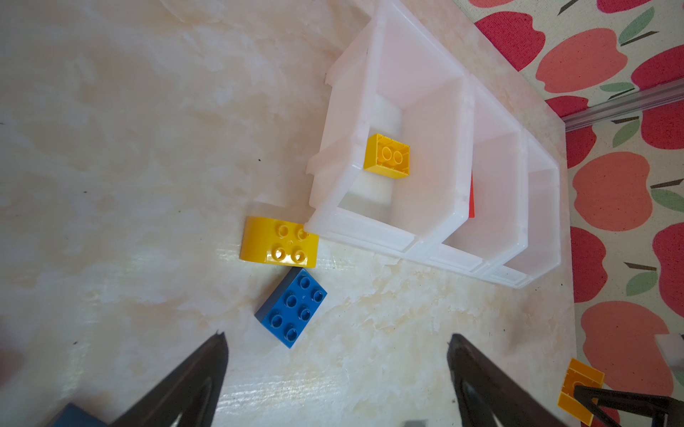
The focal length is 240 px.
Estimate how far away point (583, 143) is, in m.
0.66
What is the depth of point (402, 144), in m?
0.26
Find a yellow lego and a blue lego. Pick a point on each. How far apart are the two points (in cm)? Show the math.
Yellow lego: at (276, 242), depth ~ 18.2 cm
Blue lego: at (288, 309), depth ~ 18.3 cm
Gap across the image ~ 4.9 cm
Depth gap = 18.3 - 18.2 = 0.1 cm
Straight-line distance = sqrt(gap across the image**2 + depth gap**2) = sqrt(4.9**2 + 0.1**2) = 4.9 cm
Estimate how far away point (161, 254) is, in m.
0.16
